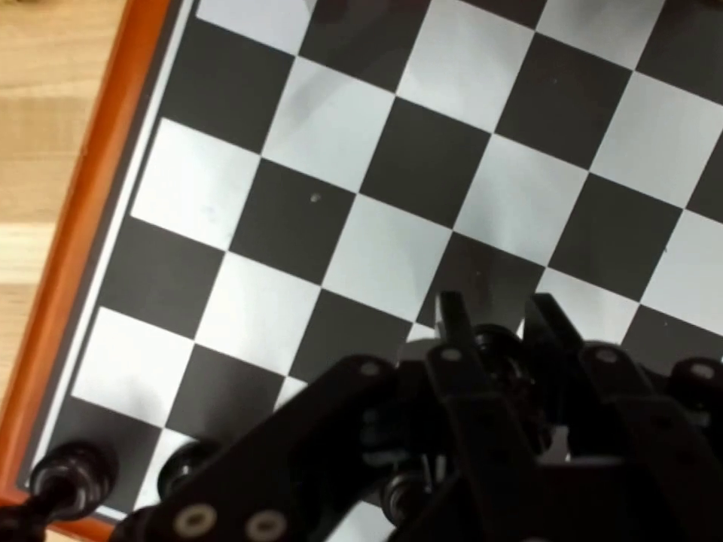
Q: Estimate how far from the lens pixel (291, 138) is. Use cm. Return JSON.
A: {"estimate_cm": 21.2}
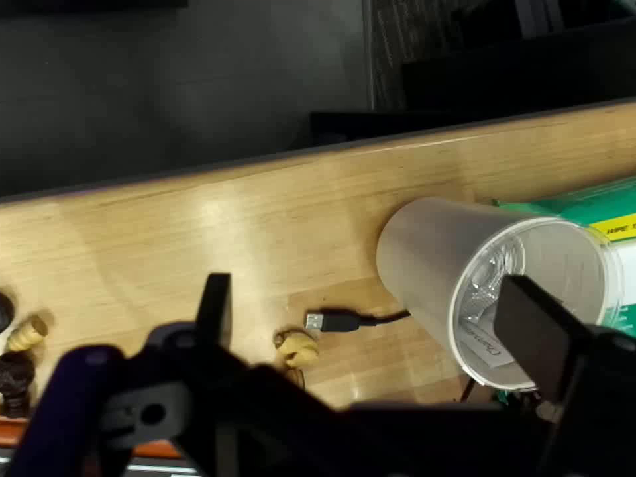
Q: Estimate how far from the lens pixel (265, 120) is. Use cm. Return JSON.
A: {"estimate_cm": 126.8}
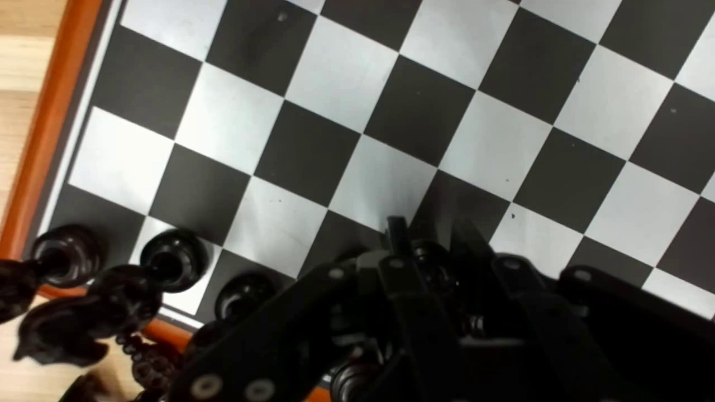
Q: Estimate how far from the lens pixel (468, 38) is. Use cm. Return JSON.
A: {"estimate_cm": 18.3}
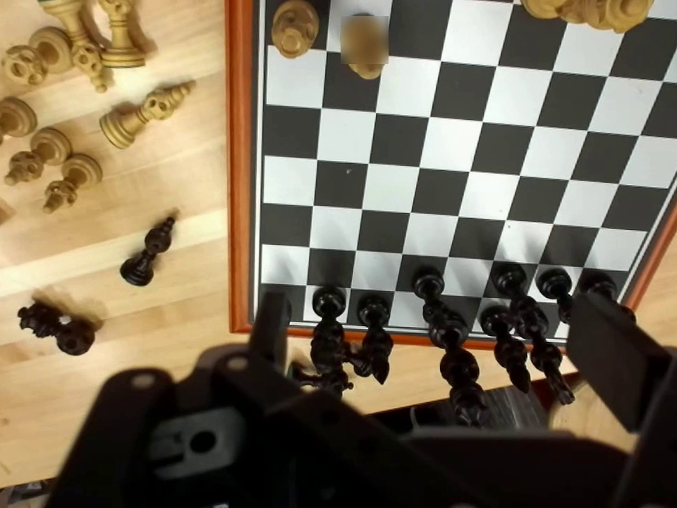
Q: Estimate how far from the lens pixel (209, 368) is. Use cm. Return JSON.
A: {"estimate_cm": 11.3}
